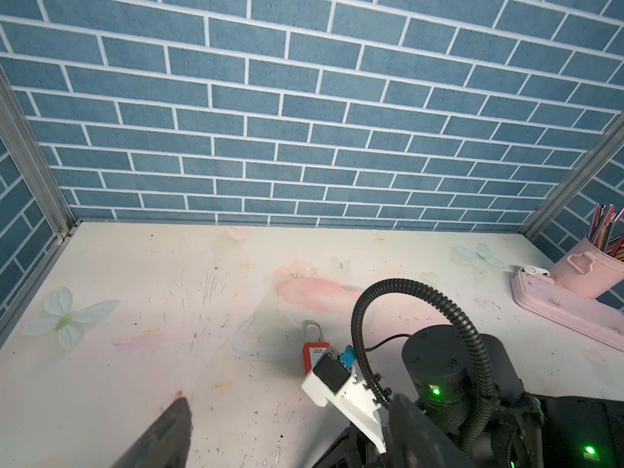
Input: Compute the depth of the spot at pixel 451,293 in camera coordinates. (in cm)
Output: 56.5 centimeters
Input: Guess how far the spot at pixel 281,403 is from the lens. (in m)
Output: 0.333 meters
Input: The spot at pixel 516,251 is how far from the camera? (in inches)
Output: 28.9 inches
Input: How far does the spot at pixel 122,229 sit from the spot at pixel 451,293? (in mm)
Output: 691 millimeters
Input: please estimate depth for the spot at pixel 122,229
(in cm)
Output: 50.6 centimeters
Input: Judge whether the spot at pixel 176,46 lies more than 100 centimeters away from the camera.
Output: No
